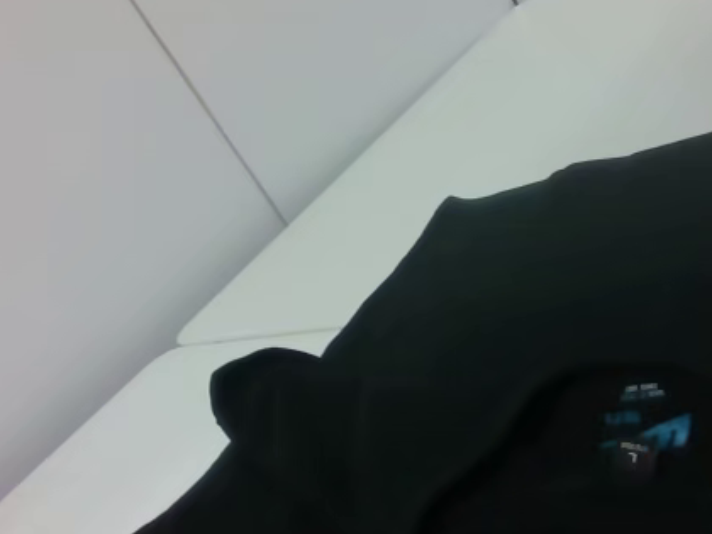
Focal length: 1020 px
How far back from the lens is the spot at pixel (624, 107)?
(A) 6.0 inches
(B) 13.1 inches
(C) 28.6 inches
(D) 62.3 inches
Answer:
(C) 28.6 inches
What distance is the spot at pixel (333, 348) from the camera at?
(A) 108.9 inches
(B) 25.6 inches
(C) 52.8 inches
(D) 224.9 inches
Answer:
(B) 25.6 inches
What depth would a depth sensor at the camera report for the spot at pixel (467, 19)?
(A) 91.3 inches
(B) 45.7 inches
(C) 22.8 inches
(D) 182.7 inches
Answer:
(B) 45.7 inches
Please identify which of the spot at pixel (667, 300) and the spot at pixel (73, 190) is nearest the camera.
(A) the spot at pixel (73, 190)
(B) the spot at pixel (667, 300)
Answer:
(B) the spot at pixel (667, 300)
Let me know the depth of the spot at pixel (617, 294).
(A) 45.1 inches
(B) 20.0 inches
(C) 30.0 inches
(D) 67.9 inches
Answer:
(B) 20.0 inches
